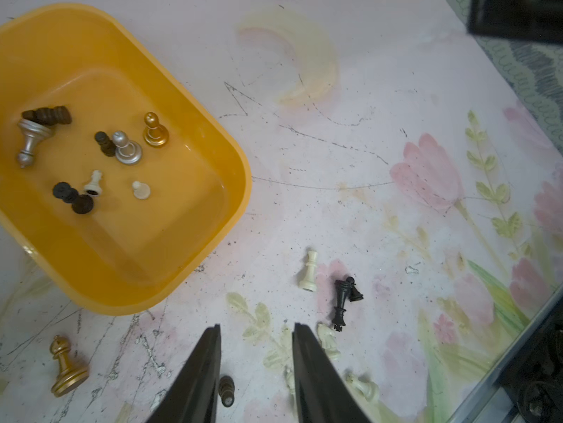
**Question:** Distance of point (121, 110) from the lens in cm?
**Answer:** 24.1

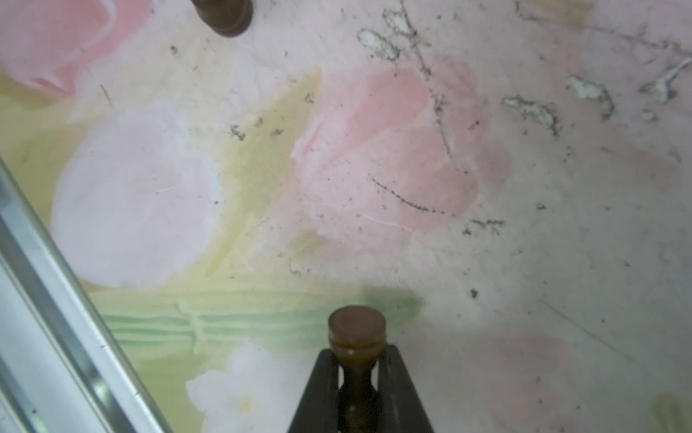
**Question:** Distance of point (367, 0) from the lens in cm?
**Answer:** 10.1

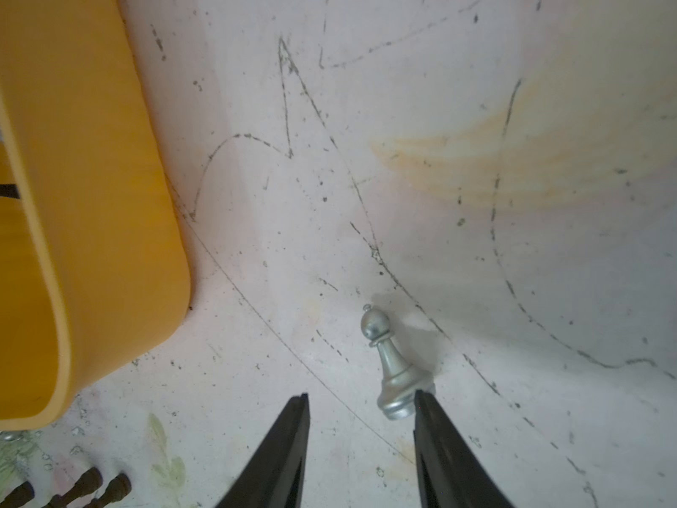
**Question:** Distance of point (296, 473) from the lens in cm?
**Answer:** 8.2

